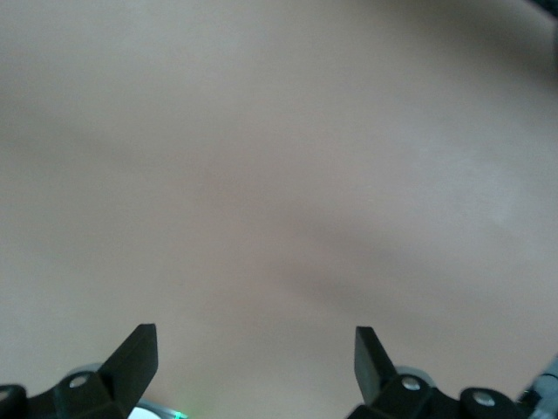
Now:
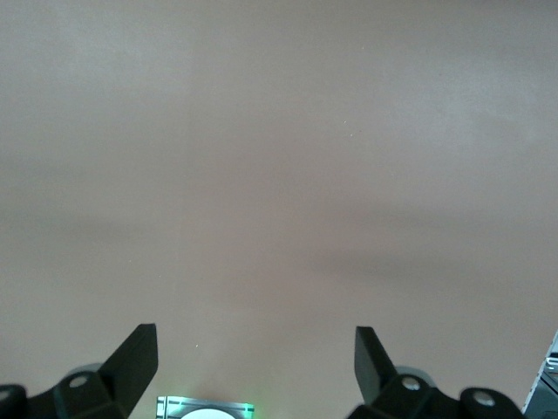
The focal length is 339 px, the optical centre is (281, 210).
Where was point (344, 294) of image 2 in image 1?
[311, 340]
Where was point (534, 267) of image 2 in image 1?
[486, 368]
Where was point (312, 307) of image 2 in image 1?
[277, 343]
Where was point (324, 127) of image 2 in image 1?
[349, 185]
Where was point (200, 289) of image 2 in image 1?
[177, 294]
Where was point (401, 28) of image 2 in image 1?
[450, 121]
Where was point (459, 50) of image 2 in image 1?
[492, 159]
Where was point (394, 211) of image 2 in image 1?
[383, 281]
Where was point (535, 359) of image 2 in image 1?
out of view
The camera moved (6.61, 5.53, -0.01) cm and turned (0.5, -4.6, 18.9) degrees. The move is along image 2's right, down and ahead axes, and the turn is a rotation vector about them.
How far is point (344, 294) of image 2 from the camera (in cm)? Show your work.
Match in image 1: (311, 340)
Lens distortion: small
Without the rotation = (311, 340) rotated by (-0.5, 4.6, -18.9) degrees = (380, 324)
Disparity in x = 380 − 344 = 36 px
Pixels from centre = 380 − 281 = 99 px
Depth = (focal length × move right − pixels from centre × move ahead) / disparity = (339 × 6.61 − 99 × (-0.01)) / 36 = (2240.79 − (-0.99)) / 36 = 2241.78 / 36 = 62.3 cm
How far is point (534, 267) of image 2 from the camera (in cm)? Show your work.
Match in image 1: (486, 368)
Lens distortion: small
Without the rotation = (486, 368) rotated by (-0.5, 4.6, -18.9) degrees = (570, 297)
Disparity in x = 570 − 534 = 36 px
Pixels from centre = 570 − 281 = 289 px
Depth = (focal length × move right − pixels from centre × move ahead) / disparity = (339 × 6.61 − 289 × (-0.01)) / 36 = (2240.79 − (-2.89)) / 36 = 2243.68 / 36 = 62.3 cm
